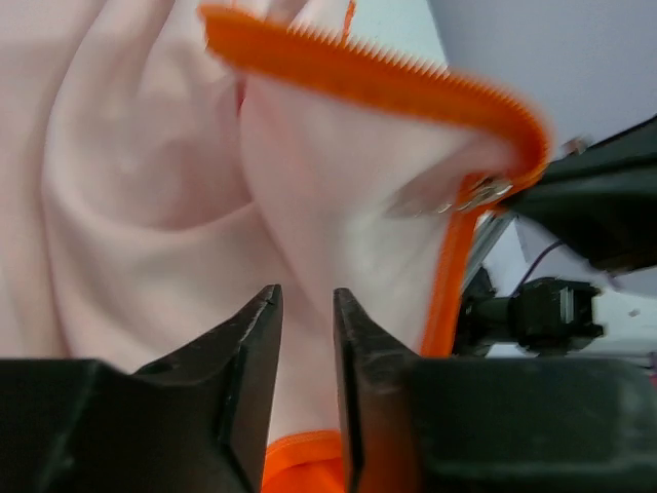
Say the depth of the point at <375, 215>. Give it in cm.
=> 18.7
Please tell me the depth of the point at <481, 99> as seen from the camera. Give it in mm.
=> 136
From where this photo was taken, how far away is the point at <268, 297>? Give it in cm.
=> 13.1
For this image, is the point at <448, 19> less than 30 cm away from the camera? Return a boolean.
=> false
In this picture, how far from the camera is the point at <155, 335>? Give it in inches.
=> 9.3
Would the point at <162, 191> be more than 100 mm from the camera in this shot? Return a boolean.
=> true
